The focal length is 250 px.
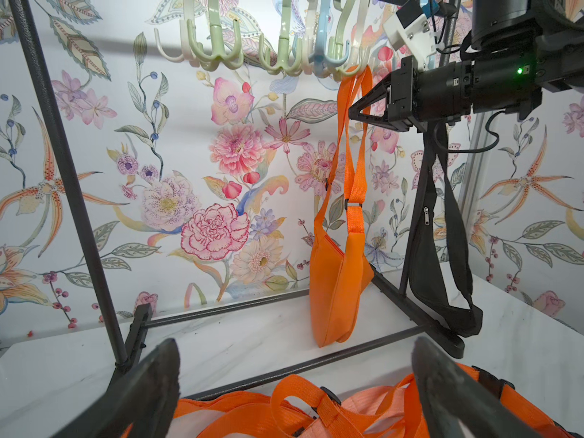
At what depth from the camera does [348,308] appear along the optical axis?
0.399 metres

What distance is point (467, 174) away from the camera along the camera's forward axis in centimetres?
74.6

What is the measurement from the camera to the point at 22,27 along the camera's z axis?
0.872 feet

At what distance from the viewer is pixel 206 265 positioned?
0.596m

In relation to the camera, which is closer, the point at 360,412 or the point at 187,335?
the point at 360,412

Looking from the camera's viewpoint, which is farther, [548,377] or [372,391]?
[548,377]

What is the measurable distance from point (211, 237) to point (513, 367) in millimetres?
640

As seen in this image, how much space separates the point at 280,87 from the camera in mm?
537

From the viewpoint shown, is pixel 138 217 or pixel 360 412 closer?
pixel 360 412

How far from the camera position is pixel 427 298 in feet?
1.622

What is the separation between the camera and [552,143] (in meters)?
0.569

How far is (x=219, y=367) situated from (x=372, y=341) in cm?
28.9

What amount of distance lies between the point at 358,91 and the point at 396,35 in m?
0.174

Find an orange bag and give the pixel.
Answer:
(332, 288)

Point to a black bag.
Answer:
[439, 246]

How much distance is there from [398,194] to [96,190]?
0.732 meters

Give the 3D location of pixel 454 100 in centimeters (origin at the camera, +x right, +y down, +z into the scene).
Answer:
(18.0, -12.2, 26.4)

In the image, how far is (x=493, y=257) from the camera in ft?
2.342

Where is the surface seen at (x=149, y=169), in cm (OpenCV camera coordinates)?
(-28.9, -9.6, 50.4)
